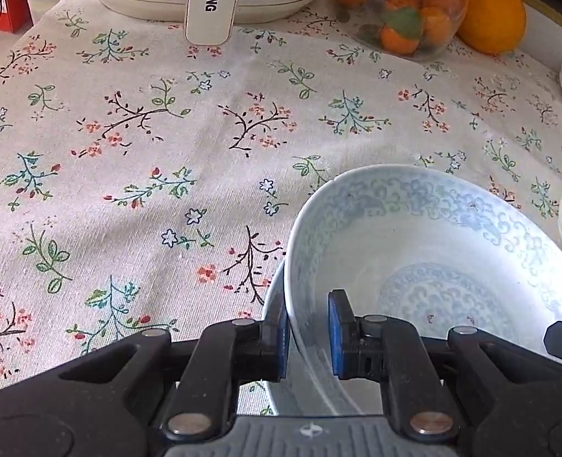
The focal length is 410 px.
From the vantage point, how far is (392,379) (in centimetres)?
7.5

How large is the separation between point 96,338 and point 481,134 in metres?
0.334

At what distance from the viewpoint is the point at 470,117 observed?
32.6cm

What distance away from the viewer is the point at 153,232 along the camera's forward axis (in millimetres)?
219

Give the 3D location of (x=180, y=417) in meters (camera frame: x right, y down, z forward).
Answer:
(-0.017, 0.032, 0.063)

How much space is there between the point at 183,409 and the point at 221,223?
0.171 meters

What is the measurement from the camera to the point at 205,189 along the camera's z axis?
0.234 meters

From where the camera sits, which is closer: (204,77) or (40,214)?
(40,214)

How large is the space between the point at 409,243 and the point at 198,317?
4.51 inches

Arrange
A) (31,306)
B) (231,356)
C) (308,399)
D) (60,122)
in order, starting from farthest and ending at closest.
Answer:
(60,122) → (31,306) → (308,399) → (231,356)

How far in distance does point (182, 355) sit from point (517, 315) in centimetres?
17.9

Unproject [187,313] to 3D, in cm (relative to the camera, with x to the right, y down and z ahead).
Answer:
(-4.8, 4.4, 20.5)

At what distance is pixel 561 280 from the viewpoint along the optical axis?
0.601 ft

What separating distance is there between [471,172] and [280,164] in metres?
0.156

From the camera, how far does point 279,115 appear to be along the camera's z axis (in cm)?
28.2

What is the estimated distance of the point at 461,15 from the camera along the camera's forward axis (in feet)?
1.096

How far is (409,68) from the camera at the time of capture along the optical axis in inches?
13.23

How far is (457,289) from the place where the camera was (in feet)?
0.641

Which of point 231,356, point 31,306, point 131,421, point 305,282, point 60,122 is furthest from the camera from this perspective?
point 60,122

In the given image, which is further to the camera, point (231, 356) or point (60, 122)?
point (60, 122)

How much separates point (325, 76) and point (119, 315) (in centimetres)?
22.9

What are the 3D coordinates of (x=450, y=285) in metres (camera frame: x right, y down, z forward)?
(0.086, 0.030, 0.196)

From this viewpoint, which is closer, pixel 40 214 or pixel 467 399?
pixel 467 399
